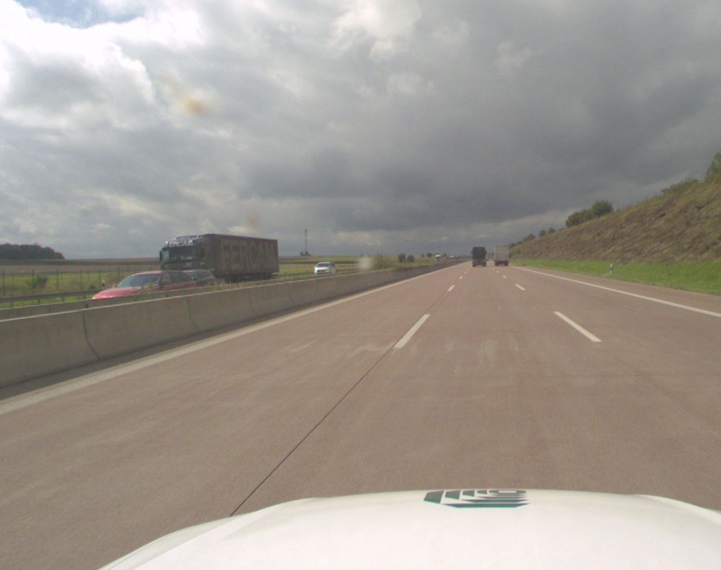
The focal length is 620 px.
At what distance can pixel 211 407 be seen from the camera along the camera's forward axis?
7034 mm

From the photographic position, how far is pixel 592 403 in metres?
6.08

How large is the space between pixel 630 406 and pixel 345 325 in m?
9.36

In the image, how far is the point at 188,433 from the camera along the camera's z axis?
6114mm

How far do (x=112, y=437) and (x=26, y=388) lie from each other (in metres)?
3.22

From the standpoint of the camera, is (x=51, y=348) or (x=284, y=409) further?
(x=51, y=348)

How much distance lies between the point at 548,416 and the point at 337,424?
1967 mm

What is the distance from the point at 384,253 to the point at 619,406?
1652 inches

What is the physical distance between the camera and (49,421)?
6783 millimetres

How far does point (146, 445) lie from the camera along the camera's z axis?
5.73 metres

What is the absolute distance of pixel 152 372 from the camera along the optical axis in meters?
9.41

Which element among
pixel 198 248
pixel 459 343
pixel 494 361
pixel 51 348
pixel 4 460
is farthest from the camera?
pixel 198 248

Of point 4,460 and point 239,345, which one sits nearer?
point 4,460

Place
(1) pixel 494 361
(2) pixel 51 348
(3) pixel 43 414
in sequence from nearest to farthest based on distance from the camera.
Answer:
(3) pixel 43 414, (1) pixel 494 361, (2) pixel 51 348

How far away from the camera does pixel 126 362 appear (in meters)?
10.4

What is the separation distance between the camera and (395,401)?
680 centimetres

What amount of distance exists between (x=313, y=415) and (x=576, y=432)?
2.55m

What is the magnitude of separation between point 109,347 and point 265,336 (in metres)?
3.04

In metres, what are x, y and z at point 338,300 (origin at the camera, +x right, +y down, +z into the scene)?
(-0.64, 0.53, 24.27)

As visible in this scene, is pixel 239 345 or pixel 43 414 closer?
pixel 43 414

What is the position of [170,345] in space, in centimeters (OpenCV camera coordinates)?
(-333, 107, 1223)

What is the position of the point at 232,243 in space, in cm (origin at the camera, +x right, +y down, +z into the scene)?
(-886, -306, 4776)

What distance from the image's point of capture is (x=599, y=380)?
7.26 meters
